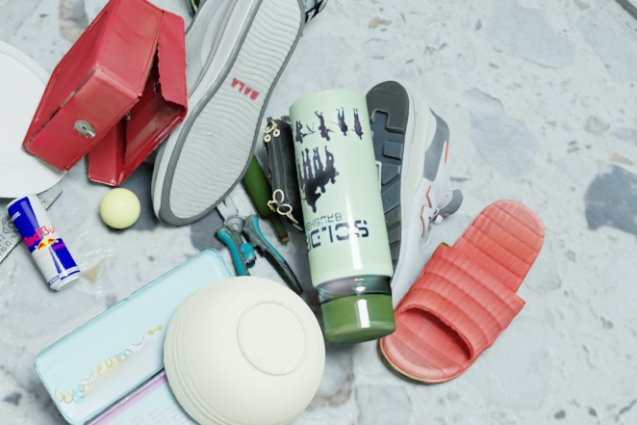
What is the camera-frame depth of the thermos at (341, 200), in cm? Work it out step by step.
Edges: (327, 89), (360, 342)
True span parallel to the image plane ≈ 23.9 cm
Span in pixels = √((360 - 327)² + (342 - 89)²) = 255 px
Focal length ≈ 880 px
Distance from the camera = focal length × true span / span in pixels = 880 × 23.9 / 255 = 82.5 cm
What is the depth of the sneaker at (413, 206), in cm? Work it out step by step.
Edges: (374, 85), (402, 298)
True span parallel to the image plane ≈ 21.8 cm
Span in pixels = √((402 - 374)² + (298 - 85)²) = 215 px
Distance from the camera = focal length × true span / span in pixels = 880 × 21.8 / 215 = 89.2 cm
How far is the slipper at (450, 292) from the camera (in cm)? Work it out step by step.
Edges: (527, 206), (409, 378)
True span parallel to the image plane ≈ 21.1 cm
Span in pixels = √((527 - 409)² + (378 - 206)²) = 209 px
Distance from the camera = focal length × true span / span in pixels = 880 × 21.1 / 209 = 88.8 cm
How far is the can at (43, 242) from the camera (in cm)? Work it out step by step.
Edges: (19, 197), (68, 285)
True span parallel to the image plane ≈ 9.7 cm
Span in pixels = √((68 - 19)² + (285 - 197)²) = 101 px
Distance from the camera = focal length × true span / span in pixels = 880 × 9.7 / 101 = 84.5 cm
